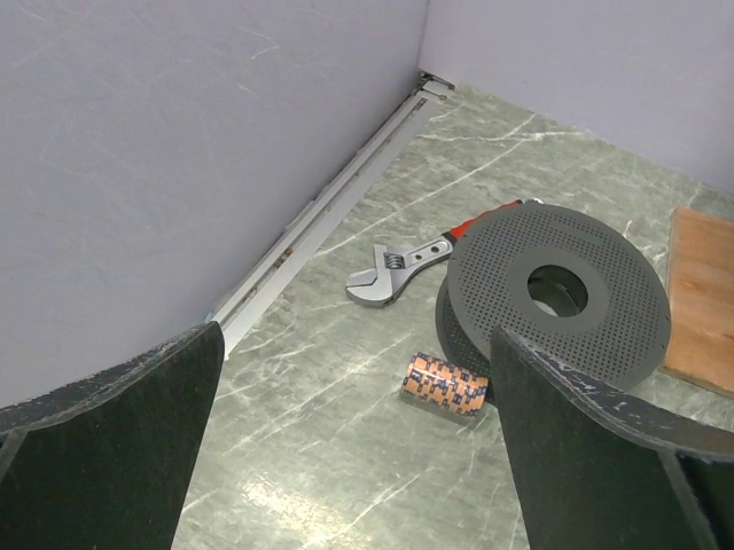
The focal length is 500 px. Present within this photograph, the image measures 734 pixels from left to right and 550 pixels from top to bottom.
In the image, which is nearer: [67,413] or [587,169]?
[67,413]

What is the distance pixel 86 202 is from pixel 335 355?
24.0cm

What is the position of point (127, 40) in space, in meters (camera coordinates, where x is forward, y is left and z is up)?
(0.295, 0.142, 0.139)

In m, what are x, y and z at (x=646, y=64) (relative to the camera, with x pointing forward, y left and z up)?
(0.566, -0.324, 0.244)

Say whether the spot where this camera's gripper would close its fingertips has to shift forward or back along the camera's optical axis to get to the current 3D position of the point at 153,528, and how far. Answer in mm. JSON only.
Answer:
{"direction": "back", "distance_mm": 46}

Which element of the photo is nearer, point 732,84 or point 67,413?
point 67,413

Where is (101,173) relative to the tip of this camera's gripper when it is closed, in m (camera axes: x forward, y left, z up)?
(0.173, 0.168, 0.084)

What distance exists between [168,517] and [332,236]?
43.7 centimetres

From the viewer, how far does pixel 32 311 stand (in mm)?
324

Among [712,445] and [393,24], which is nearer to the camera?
[712,445]

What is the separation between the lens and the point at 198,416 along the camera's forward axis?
13.0 cm

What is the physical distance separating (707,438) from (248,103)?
0.413 meters

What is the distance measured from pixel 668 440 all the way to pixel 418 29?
68.1 centimetres

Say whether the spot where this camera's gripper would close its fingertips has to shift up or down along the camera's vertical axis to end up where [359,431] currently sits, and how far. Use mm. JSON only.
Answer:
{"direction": "down", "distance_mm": 116}

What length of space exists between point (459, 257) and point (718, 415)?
284mm

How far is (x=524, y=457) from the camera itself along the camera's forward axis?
114mm

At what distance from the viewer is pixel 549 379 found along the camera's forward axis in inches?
3.93

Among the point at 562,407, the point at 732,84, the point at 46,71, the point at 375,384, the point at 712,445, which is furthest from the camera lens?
the point at 732,84

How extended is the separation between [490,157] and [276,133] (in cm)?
28.1

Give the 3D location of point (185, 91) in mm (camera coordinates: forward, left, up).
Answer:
(350, 128, 130)

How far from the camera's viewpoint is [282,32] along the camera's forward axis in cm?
41.3

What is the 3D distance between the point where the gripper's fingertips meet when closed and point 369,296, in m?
0.335

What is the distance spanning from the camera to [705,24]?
51.0cm

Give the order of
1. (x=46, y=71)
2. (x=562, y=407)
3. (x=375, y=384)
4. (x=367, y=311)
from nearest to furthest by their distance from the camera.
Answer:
(x=562, y=407), (x=46, y=71), (x=375, y=384), (x=367, y=311)

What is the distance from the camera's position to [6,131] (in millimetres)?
259

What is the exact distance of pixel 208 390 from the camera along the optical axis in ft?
0.451

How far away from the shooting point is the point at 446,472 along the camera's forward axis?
1.341 ft
